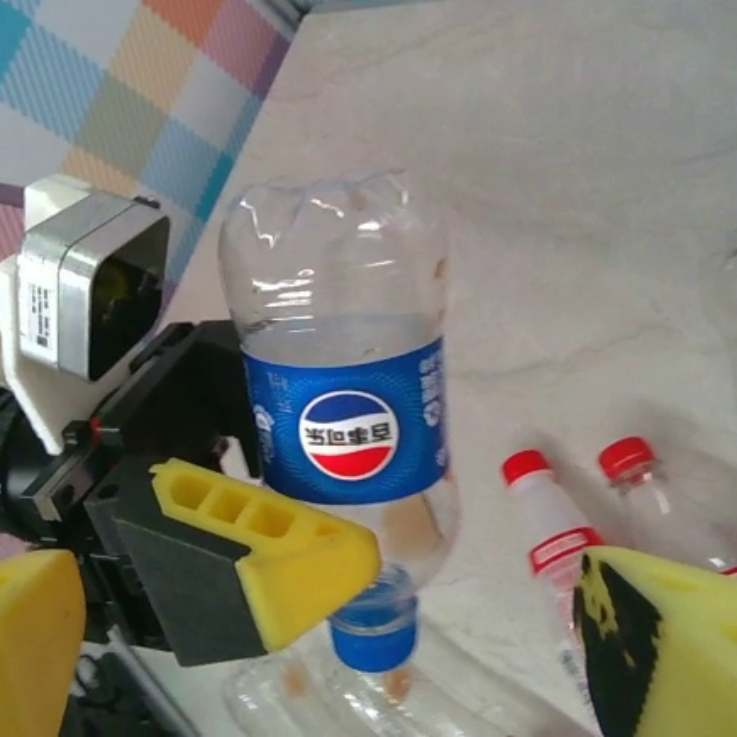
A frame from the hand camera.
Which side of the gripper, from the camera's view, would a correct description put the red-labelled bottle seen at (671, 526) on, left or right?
right
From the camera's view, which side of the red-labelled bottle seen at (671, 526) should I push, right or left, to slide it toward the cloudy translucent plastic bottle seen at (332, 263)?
right
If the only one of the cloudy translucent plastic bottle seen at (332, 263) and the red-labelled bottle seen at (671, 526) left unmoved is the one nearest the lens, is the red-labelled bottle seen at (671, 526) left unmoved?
no
